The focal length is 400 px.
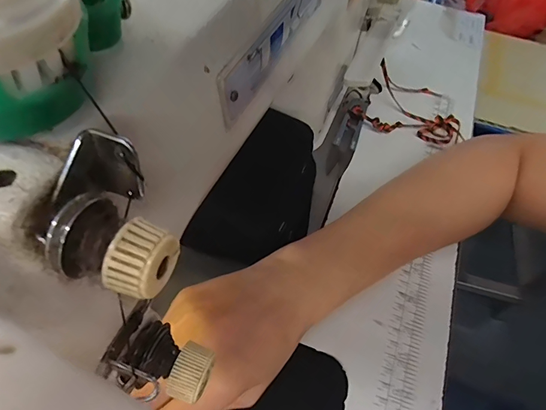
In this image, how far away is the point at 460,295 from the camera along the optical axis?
3.504ft

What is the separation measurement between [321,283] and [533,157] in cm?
18.6

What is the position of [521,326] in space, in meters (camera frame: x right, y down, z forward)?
(0.622, 0.304, 1.009)

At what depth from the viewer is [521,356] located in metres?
1.020

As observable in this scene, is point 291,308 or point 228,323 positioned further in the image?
point 291,308

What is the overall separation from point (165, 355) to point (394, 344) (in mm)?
189

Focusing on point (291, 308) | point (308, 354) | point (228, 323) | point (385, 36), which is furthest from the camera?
point (385, 36)

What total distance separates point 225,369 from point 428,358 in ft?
0.505

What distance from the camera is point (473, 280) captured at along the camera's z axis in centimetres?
98.1

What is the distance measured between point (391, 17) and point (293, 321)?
0.464m

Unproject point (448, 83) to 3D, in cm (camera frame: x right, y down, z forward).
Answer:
(26.6, -18.4, 61.2)

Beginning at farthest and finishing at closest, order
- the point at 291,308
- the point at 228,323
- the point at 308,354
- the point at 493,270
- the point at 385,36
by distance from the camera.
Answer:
the point at 493,270
the point at 385,36
the point at 308,354
the point at 291,308
the point at 228,323

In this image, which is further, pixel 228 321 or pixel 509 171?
pixel 509 171

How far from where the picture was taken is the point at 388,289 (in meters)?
0.307

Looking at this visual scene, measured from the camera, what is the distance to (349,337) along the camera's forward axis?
28.3 cm

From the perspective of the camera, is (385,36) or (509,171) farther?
(385,36)

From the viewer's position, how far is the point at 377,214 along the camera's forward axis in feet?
0.925

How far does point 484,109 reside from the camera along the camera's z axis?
0.625 metres

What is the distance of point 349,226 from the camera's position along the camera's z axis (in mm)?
276

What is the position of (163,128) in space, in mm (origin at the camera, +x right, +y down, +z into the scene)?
(-30, -21, 108)

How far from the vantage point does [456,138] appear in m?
0.402

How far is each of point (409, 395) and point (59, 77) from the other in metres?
0.275

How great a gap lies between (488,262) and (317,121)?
31.18 inches
